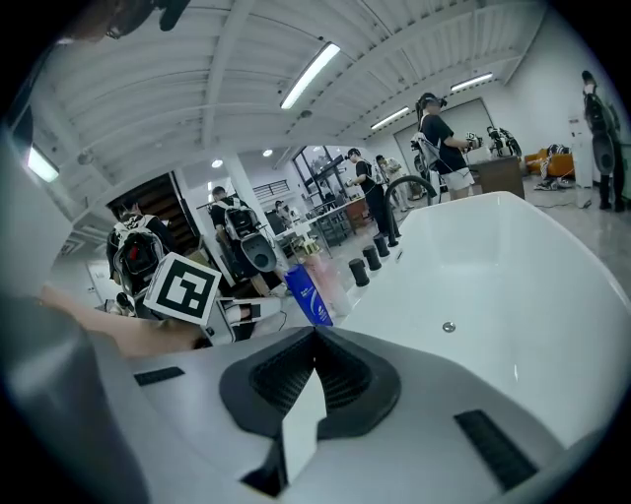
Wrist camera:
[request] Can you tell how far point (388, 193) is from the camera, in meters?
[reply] The depth of point (388, 193) is 0.522 meters.
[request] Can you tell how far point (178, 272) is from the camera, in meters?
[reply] The depth of point (178, 272) is 0.124 meters.
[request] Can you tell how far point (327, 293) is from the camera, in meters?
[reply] The depth of point (327, 293) is 0.367 meters.
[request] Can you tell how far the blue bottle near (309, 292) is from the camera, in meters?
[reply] The depth of the blue bottle near (309, 292) is 0.321 meters.
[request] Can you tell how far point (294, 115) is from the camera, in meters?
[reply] The depth of point (294, 115) is 2.323 meters.
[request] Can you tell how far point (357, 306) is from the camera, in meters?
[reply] The depth of point (357, 306) is 0.388 meters.
